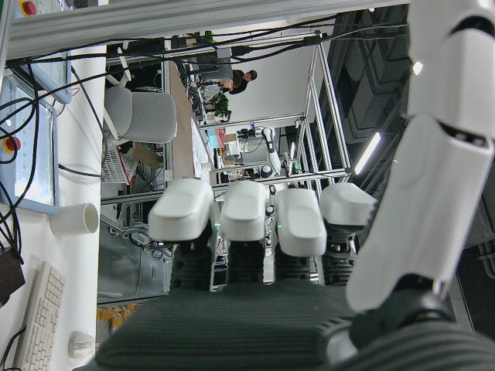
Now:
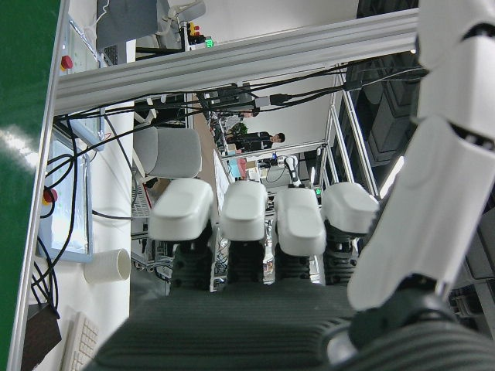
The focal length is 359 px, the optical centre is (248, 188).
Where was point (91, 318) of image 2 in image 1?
[58, 268]
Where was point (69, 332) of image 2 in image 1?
[34, 280]
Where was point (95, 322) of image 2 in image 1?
[62, 273]
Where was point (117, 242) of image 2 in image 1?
[85, 198]
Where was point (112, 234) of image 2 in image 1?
[81, 191]
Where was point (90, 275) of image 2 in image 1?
[56, 227]
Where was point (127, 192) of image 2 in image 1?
[96, 151]
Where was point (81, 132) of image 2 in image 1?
[45, 82]
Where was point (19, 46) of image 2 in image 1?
out of view
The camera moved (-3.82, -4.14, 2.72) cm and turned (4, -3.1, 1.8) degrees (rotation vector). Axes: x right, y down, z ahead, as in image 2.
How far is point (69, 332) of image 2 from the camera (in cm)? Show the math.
In image 1: (34, 280)
Lens distortion: small
Without the rotation = (34, 280) rotated by (-4, 3.1, -1.8) degrees = (59, 310)
Parallax in y = 310 - 332 = -22 px
Pixels from centre = 310 - 188 = 122 px
Depth = (focal length * move down - pixels from centre * move ahead) / parallax = (359 * (-4.14) - 122 * 2.72) / (-22) = (-1486.26 - 331.84) / (-22) = -1818.1 / (-22) = 82.6 cm
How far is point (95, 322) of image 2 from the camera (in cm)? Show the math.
In image 1: (62, 273)
Lens distortion: small
Without the rotation = (62, 273) rotated by (-4, 3.1, -1.8) degrees = (86, 303)
Parallax in y = 303 - 322 = -19 px
Pixels from centre = 303 - 188 = 115 px
Depth = (focal length * move down - pixels from centre * move ahead) / parallax = (359 * (-4.14) - 115 * 2.72) / (-19) = (-1486.26 - 312.8) / (-19) = -1799.06 / (-19) = 94.7 cm
